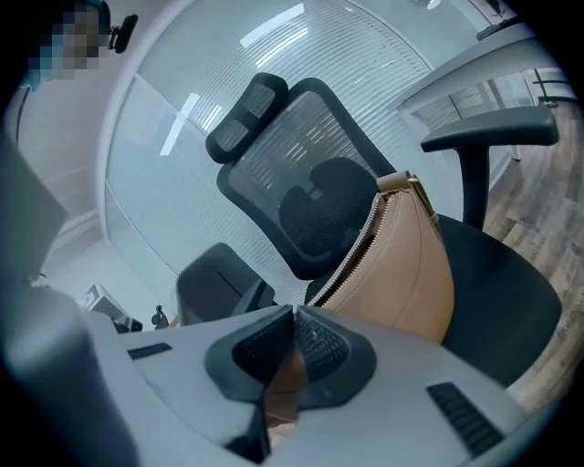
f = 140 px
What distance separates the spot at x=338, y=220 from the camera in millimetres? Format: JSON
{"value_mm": 405}
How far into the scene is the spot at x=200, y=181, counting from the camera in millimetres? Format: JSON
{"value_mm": 618}
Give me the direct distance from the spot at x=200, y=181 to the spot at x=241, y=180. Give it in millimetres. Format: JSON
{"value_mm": 339}
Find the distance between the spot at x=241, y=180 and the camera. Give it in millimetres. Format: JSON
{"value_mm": 476}
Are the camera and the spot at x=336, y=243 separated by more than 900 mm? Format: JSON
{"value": false}
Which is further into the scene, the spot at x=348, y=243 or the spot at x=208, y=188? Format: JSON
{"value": "spot at x=208, y=188"}
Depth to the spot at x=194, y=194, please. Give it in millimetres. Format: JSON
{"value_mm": 652}
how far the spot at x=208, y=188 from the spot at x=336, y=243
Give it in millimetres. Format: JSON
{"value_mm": 671}
